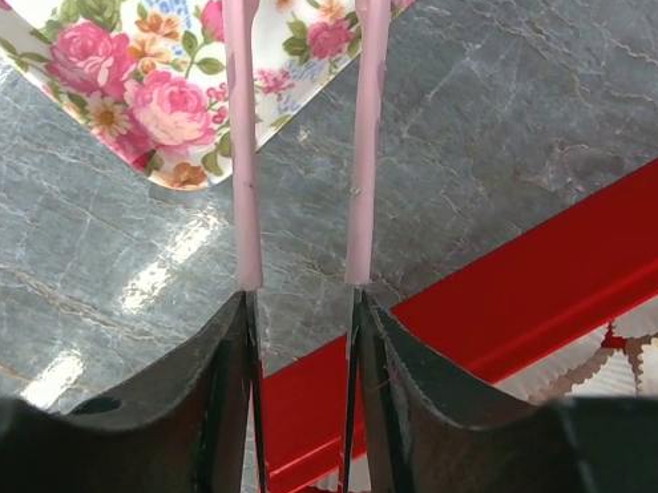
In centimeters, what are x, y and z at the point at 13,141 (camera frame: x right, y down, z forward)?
(-11.4, -3.8, 18.2)

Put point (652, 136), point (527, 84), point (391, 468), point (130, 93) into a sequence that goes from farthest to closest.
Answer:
1. point (652, 136)
2. point (527, 84)
3. point (130, 93)
4. point (391, 468)

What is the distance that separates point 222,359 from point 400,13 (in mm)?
147

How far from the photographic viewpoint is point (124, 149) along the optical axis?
174 millimetres

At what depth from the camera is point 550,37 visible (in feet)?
0.663

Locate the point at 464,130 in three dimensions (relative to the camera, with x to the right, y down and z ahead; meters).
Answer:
(0.055, -0.047, 0.212)

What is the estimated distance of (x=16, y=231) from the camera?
0.195 metres

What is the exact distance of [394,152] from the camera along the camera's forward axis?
210 mm

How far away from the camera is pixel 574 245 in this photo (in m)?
0.215

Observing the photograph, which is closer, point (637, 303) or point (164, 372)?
point (164, 372)

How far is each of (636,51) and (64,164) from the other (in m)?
0.229

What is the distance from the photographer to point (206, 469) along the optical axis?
0.077m

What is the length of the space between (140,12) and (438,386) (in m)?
0.155

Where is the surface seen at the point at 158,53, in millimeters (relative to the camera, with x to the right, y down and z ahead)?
(-59, -67, 175)

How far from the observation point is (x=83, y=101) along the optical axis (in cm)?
16.9

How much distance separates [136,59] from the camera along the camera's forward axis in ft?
0.574

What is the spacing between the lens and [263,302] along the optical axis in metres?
0.228

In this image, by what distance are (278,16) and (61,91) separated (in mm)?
77

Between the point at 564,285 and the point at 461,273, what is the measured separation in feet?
0.154

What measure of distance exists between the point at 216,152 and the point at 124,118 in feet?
0.111

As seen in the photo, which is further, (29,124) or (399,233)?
(399,233)

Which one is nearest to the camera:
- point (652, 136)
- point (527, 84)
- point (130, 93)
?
point (130, 93)

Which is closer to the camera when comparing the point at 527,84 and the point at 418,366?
the point at 418,366
